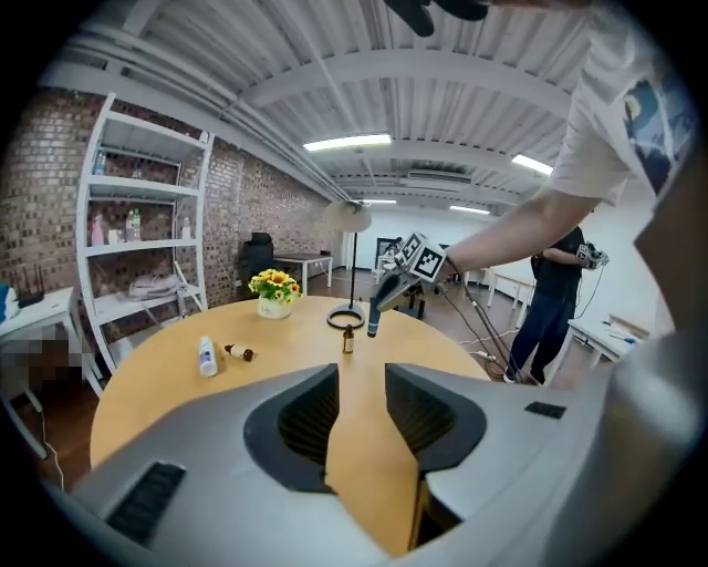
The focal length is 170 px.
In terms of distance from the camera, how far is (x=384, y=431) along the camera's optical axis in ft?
0.732

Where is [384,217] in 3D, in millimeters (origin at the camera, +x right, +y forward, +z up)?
(917, 5515, 2081)

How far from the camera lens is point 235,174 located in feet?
5.982

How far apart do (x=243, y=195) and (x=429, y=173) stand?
361.0 centimetres

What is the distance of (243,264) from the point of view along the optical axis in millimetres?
2293

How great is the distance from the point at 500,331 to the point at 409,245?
9.735 feet

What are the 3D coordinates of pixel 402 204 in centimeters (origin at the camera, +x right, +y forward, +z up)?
(149.3, 526.2, 248.6)

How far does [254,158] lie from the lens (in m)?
2.077

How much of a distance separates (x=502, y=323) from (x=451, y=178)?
3.118 m

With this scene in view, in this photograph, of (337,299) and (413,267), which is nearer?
(413,267)

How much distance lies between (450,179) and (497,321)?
304.4 centimetres

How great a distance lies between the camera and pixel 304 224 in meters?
3.830

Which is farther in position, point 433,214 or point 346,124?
point 433,214

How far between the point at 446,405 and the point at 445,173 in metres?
4.228

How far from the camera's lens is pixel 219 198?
1.698 meters

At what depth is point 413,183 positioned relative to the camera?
11.901 feet

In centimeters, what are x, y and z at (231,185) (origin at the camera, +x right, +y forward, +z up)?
(-175.3, 182.6, 129.3)

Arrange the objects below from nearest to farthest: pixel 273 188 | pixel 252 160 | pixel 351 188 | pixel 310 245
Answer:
1. pixel 252 160
2. pixel 273 188
3. pixel 310 245
4. pixel 351 188

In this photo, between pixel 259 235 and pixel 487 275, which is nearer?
pixel 259 235

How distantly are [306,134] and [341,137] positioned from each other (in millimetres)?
1267

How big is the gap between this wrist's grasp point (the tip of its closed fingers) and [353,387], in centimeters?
28.1

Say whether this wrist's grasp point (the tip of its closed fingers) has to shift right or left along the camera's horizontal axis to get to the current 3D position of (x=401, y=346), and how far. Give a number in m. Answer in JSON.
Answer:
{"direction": "right", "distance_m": 0.127}

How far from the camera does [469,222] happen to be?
190.03 inches

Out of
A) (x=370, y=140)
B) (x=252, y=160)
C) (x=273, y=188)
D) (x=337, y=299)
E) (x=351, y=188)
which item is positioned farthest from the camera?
(x=351, y=188)

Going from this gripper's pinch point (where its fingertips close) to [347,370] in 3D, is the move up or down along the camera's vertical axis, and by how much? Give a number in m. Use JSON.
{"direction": "down", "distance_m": 0.170}

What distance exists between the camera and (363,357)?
43.0 centimetres

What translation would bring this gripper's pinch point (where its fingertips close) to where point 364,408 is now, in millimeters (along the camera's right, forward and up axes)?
(5, 161, -194)
